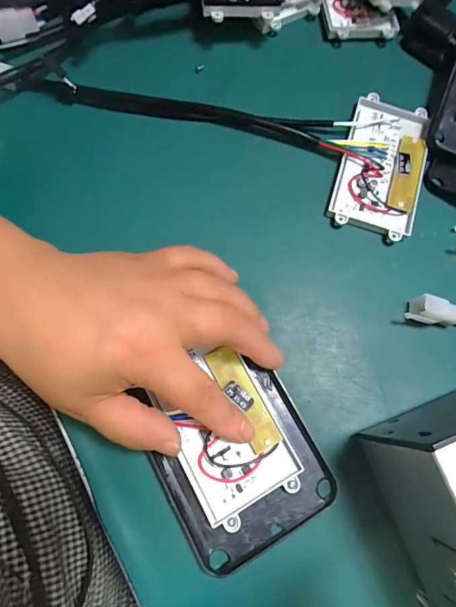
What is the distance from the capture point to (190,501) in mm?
214

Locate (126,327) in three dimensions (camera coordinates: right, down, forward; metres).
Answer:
(-0.048, 0.011, 0.177)

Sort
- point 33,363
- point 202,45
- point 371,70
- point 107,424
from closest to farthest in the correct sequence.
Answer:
point 33,363, point 107,424, point 202,45, point 371,70

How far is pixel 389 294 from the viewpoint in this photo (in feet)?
0.86

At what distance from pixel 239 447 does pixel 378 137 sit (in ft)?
0.81

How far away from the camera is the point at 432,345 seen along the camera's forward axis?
0.25 meters

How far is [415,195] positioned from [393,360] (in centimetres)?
12.4

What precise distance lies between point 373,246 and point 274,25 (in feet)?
0.66

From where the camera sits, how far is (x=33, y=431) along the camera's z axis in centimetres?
25.7

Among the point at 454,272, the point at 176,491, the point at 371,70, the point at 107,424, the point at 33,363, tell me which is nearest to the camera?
the point at 33,363

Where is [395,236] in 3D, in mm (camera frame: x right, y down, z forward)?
(118, -47, 267)

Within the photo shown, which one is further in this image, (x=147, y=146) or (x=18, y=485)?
(x=147, y=146)

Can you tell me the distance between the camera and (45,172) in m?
0.39

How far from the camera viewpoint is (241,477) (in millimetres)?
215

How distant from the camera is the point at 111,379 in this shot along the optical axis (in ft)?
0.58

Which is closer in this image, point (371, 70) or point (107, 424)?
point (107, 424)

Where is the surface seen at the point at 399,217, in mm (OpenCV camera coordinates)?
(125, -63, 274)

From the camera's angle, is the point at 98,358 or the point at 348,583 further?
the point at 348,583

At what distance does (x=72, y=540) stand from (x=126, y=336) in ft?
0.53

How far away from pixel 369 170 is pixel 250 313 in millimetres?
151

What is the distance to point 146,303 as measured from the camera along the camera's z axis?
189 mm

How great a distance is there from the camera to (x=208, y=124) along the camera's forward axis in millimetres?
288

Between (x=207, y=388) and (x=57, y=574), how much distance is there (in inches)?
6.05
